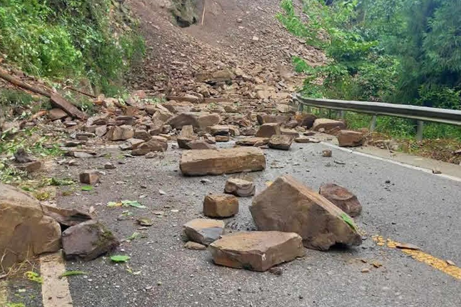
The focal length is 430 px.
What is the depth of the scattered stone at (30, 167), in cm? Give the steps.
Edges: (18, 169), (42, 163)
Real span ~ 28.2 cm
Apparent span = sqrt((42 - 18)**2 + (169 - 163)**2) = 25 px
Distance = focal length * real span / apparent span = 430 * 28.2 / 25 = 485.0 cm
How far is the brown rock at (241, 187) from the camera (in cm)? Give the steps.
Edges: (224, 185), (255, 190)
Real span ~ 31.5 cm
Apparent span = sqrt((255 - 224)**2 + (190 - 185)**2) = 31 px
Distance = focal length * real span / apparent span = 430 * 31.5 / 31 = 436.9 cm
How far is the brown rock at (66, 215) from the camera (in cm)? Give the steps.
Edges: (43, 210), (91, 218)
Real span ~ 36.2 cm
Apparent span = sqrt((91 - 43)**2 + (218 - 210)**2) = 49 px
Distance = focal length * real span / apparent span = 430 * 36.2 / 49 = 317.7 cm
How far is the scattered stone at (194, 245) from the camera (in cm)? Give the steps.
Edges: (184, 243), (206, 248)
Real span ~ 15.4 cm
Apparent span = sqrt((206 - 184)**2 + (248 - 243)**2) = 23 px
Distance = focal length * real span / apparent span = 430 * 15.4 / 23 = 287.9 cm
